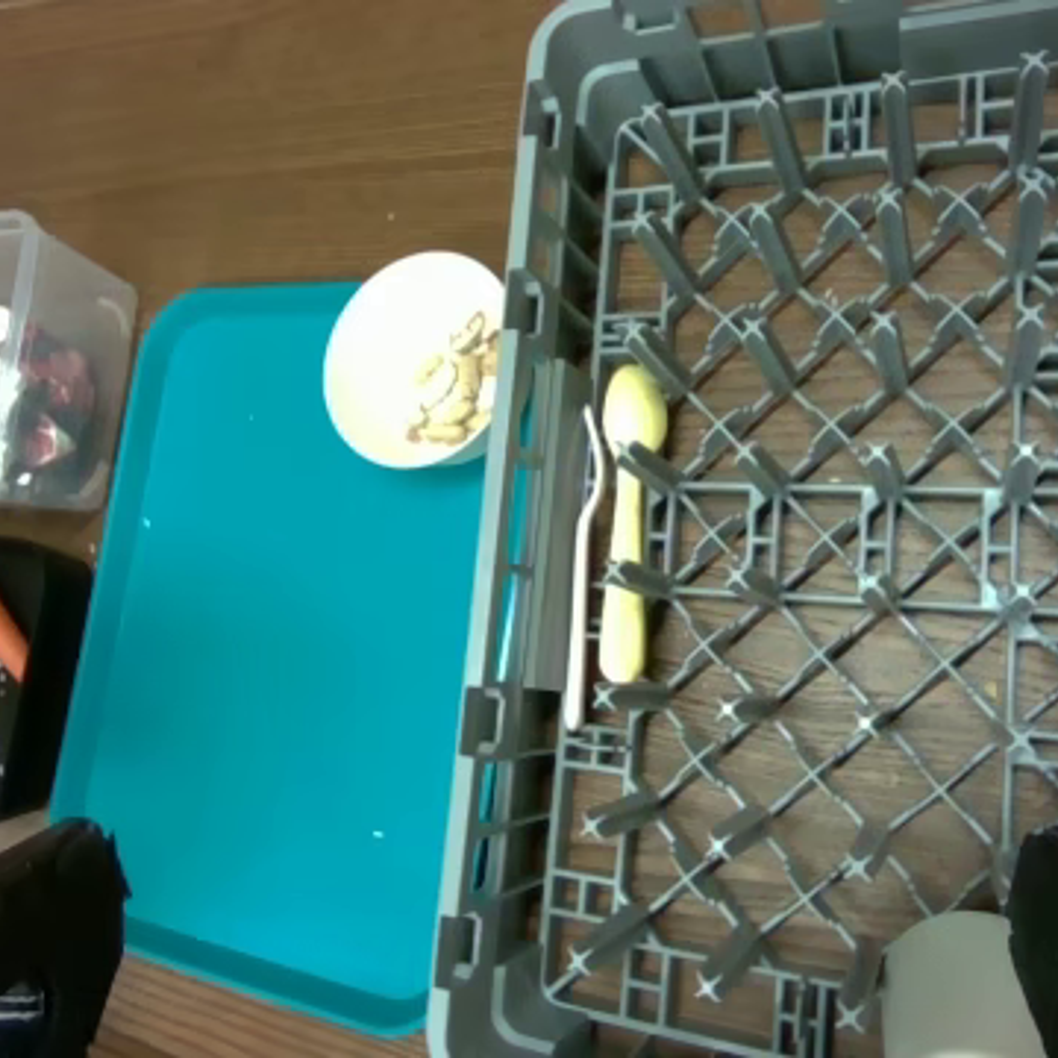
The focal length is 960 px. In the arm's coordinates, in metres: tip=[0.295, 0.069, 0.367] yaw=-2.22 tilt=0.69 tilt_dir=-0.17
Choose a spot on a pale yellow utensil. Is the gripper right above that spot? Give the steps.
Pale yellow utensil: at (636, 415)
Going straight down, the gripper lands at: (856, 735)
Gap right in the image ≈ -0.096 m
Gap up in the image ≈ 0.151 m
Image right, in the arm's axes = (cos(yaw), sin(yaw)) = (cos(-2.22), sin(-2.22)) = (-0.605, -0.797)
Image up, in the arm's axes = (-sin(yaw), cos(yaw)) = (0.797, -0.605)
Move = gap right × image right + gap up × image up = -0.096 × (-0.605, -0.797) + 0.151 × (0.797, -0.605) = (0.178, -0.015) m
Target = tip + move = (0.295, 0.069) + (0.178, -0.015) = (0.473, 0.054) m
Distance to move = √(0.178² + (-0.015)²) = 0.179 m
Lined up (within 0.02 m)? 0.179 ≥ 0.02, so no
